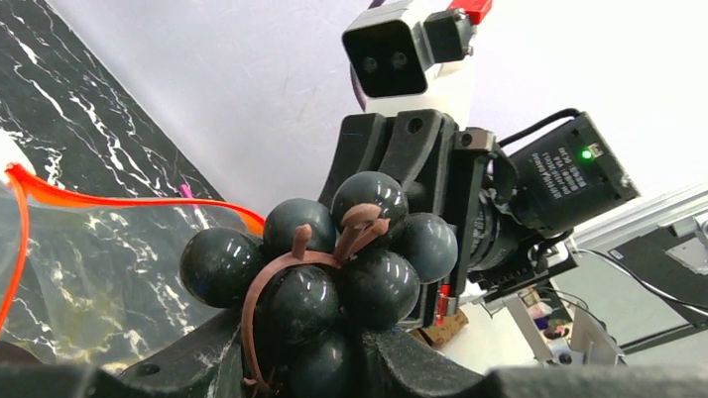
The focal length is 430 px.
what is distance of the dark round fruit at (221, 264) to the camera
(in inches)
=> 4.1
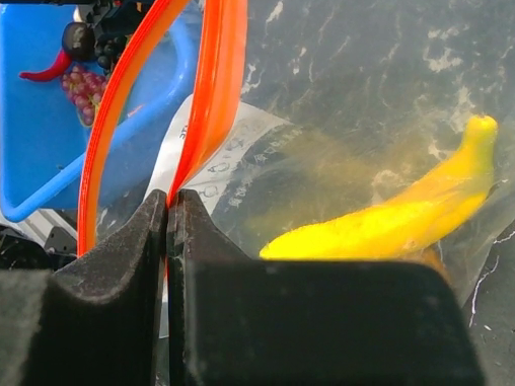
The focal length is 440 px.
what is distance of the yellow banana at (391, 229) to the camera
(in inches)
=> 11.2
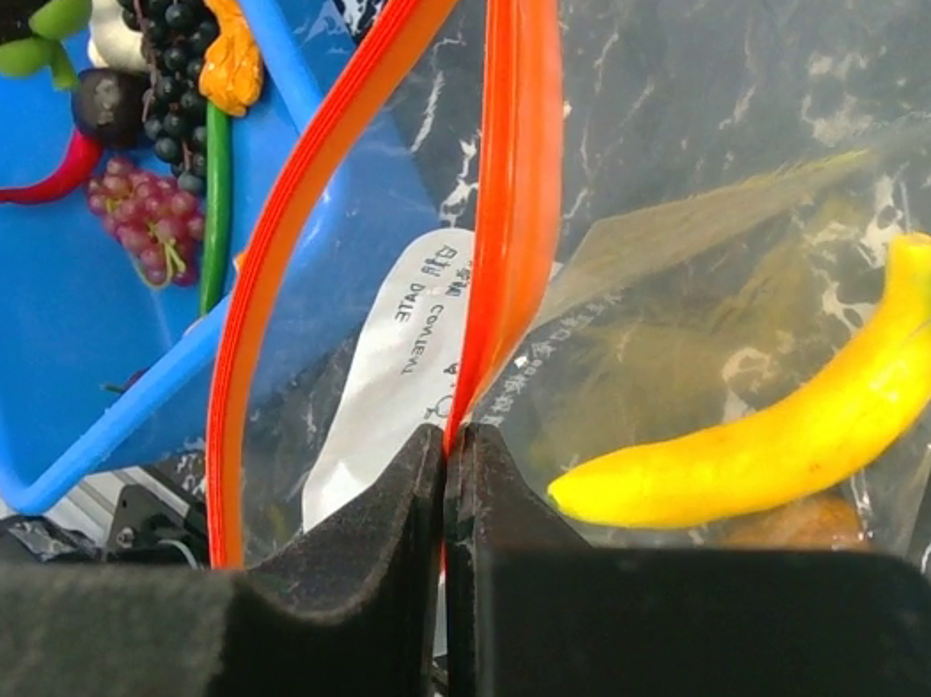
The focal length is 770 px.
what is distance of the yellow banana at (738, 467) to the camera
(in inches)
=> 11.5
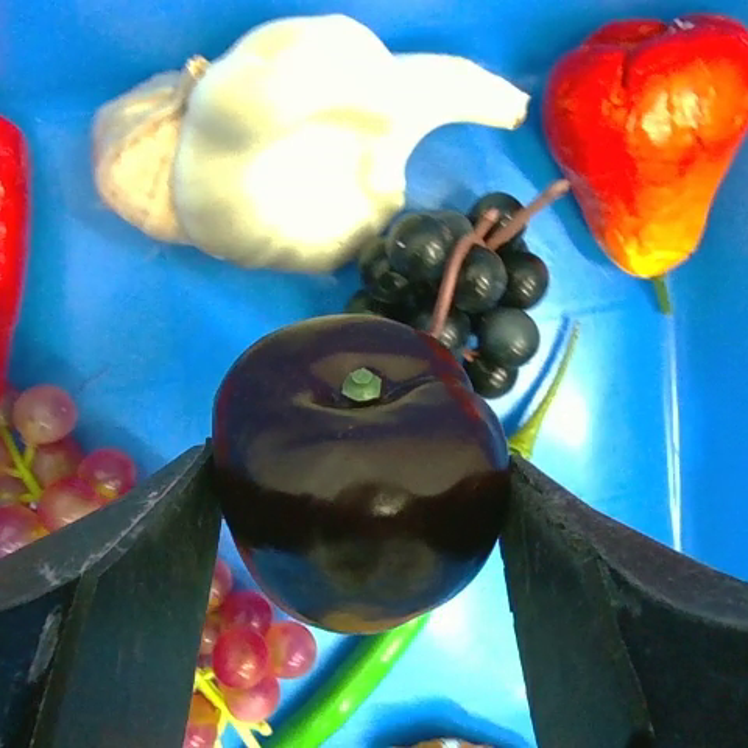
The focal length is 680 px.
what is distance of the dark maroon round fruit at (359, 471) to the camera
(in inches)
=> 4.5
